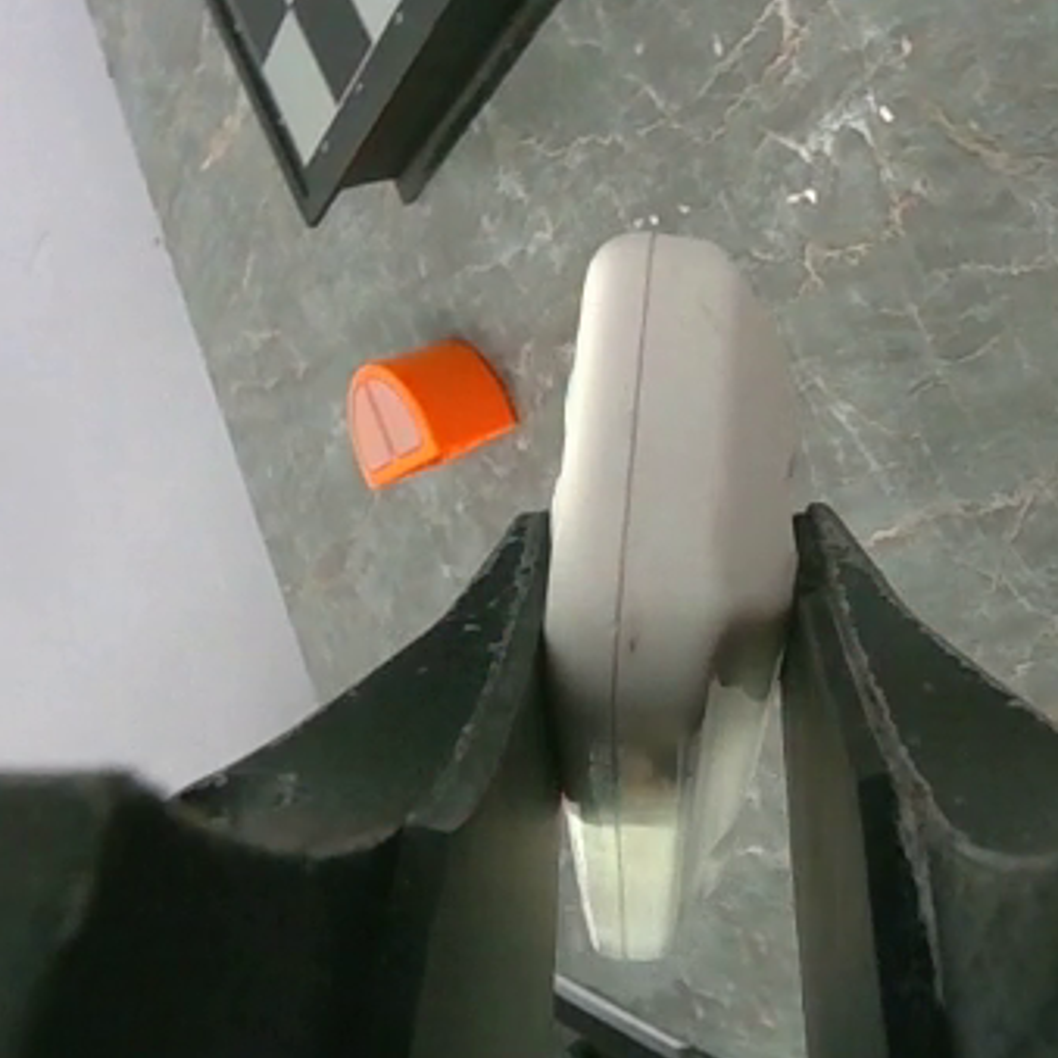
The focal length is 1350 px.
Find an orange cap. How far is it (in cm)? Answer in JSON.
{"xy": [432, 410], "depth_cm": 43.4}
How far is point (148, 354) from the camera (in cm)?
73.4
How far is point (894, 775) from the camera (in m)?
0.077
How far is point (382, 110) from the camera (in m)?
0.382
